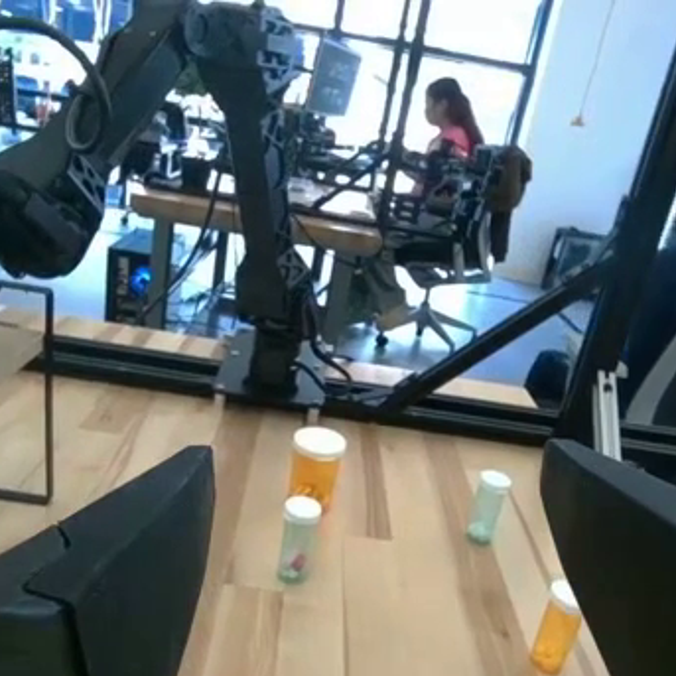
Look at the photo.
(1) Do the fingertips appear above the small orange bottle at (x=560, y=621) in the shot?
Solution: Yes.
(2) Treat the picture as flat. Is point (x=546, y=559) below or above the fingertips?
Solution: Below.
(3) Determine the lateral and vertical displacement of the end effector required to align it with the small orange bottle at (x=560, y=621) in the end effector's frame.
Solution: Right by 0.150 m and down by 0.253 m.
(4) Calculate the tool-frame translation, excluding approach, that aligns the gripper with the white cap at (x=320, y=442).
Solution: Left by 0.011 m and down by 0.195 m.
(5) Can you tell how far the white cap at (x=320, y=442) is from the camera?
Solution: 0.545 m.
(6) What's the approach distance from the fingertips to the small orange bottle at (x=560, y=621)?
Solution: 0.244 m.
